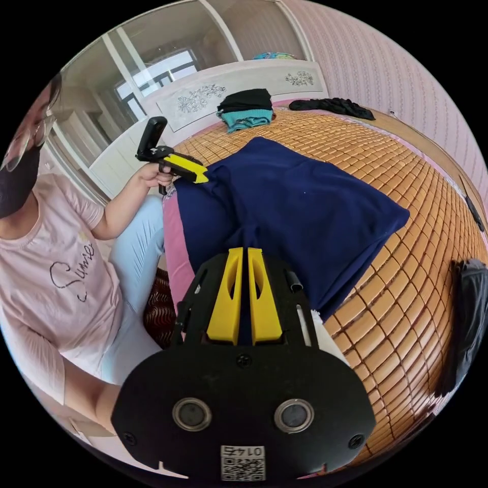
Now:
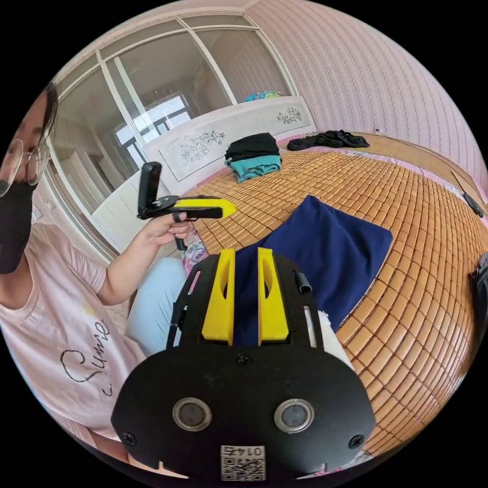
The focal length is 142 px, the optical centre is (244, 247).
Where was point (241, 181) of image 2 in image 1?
[230, 131]
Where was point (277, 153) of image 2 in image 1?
[269, 108]
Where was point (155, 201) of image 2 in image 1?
moved
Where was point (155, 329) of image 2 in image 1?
[131, 254]
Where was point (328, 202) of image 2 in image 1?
[301, 152]
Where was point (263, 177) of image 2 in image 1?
[251, 129]
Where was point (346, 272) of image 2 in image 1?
[284, 202]
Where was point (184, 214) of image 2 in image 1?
moved
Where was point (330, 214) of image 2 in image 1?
[292, 158]
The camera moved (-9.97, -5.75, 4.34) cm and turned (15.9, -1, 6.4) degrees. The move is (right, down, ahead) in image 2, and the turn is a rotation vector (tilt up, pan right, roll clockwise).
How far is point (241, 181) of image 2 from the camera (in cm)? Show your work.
Same point in image 1: (230, 131)
Lens distortion: too large to triangulate
Depth ≈ 69.7 cm
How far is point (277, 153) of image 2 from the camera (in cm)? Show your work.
Same point in image 1: (269, 108)
Lens distortion: too large to triangulate
Depth ≈ 62.5 cm
